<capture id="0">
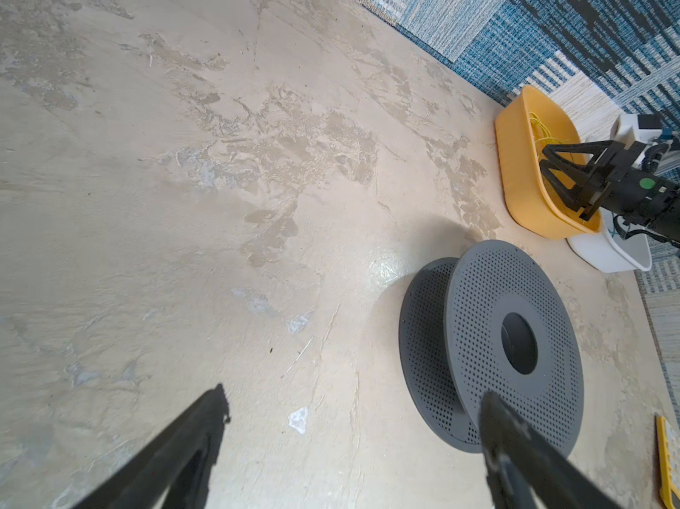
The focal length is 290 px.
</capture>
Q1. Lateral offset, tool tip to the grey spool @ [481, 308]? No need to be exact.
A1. 5 inches right

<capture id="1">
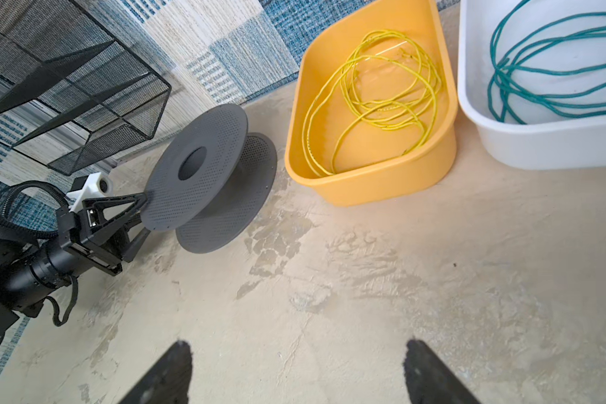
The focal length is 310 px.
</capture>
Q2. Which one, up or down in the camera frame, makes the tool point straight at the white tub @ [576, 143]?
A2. up

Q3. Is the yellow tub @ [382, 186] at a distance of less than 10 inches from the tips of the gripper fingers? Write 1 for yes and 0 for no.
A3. 1

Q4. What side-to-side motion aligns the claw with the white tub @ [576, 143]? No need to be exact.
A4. 7 inches right

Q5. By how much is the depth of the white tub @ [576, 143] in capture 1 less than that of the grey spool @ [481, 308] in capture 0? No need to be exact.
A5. 3 inches

